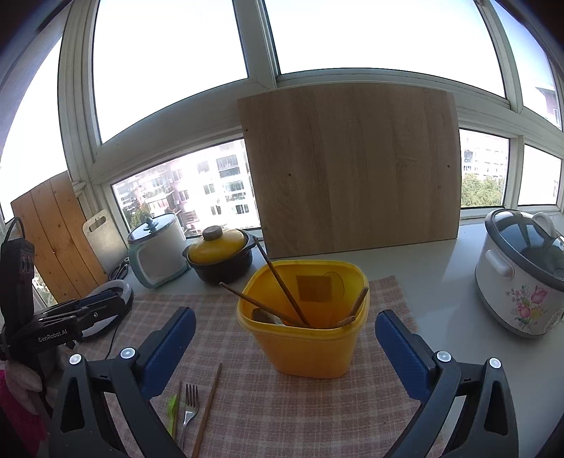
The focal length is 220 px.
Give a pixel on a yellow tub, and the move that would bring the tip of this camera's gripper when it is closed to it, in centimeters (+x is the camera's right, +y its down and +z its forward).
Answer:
(307, 331), offset (2.1, 4.5, 6.3)

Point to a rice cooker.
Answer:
(522, 271)

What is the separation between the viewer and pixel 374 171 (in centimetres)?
44.7

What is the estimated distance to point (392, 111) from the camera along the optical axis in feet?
1.25

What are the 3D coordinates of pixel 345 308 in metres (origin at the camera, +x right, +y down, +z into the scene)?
(0.089, 0.091, 0.293)

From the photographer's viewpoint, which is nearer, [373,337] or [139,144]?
[373,337]

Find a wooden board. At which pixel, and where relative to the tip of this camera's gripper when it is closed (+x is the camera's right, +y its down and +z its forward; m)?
[349,169], offset (0.148, -0.207, 0.325)

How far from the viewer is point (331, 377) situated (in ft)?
0.85

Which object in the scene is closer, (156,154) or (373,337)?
(373,337)

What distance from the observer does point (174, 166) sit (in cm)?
59.9

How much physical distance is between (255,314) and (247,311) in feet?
0.05

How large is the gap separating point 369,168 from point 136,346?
2.156 ft

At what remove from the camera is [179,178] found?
2.038ft

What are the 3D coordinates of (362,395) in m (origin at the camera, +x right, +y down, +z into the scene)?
(0.108, 0.207, 0.231)

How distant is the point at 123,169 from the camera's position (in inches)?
21.22

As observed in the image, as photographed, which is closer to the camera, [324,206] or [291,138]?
[291,138]

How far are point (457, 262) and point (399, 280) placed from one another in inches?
7.14

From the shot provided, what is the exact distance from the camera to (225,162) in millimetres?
591

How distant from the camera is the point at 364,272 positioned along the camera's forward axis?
0.46 metres

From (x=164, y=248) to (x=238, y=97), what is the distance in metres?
0.43

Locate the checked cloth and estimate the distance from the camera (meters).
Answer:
(384, 292), 0.386 meters
